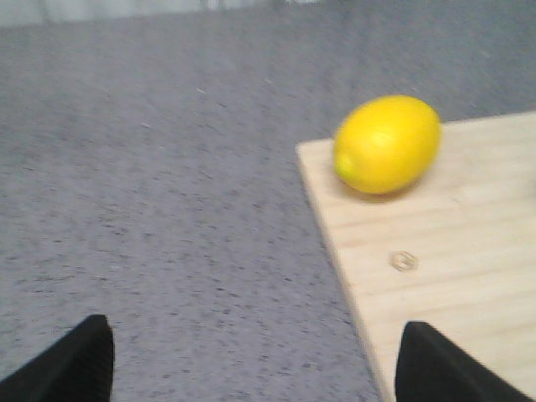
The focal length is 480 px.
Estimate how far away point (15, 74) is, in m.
0.52
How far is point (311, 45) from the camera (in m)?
0.56
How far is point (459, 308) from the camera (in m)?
0.29
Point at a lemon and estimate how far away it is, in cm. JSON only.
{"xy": [386, 146], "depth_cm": 31.6}
